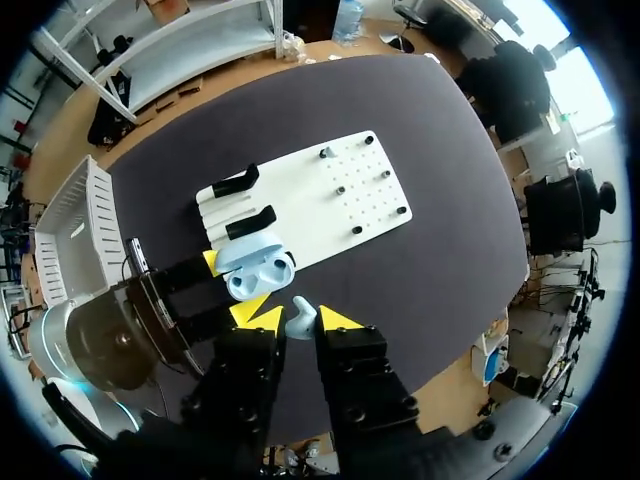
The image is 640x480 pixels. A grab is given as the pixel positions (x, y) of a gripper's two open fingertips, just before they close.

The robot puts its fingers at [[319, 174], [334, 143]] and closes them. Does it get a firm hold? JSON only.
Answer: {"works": true}

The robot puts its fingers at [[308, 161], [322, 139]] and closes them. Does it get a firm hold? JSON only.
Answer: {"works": false, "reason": "slips"}

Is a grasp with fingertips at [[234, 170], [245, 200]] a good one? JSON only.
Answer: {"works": true}

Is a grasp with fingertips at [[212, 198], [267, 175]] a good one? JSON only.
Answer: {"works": true}

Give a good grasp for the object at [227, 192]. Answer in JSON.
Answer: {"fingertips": [[233, 172], [243, 198]]}

